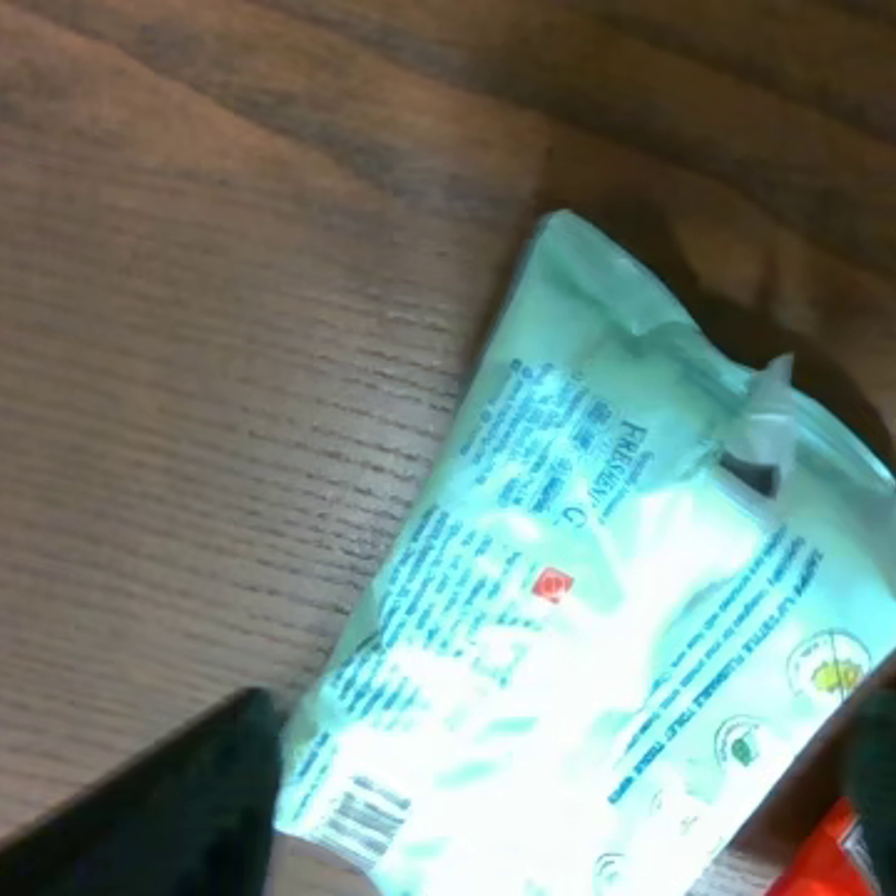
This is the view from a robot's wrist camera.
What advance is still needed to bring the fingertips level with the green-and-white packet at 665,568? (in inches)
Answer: About 1.1 in.
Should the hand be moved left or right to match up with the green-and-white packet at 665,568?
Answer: Right.
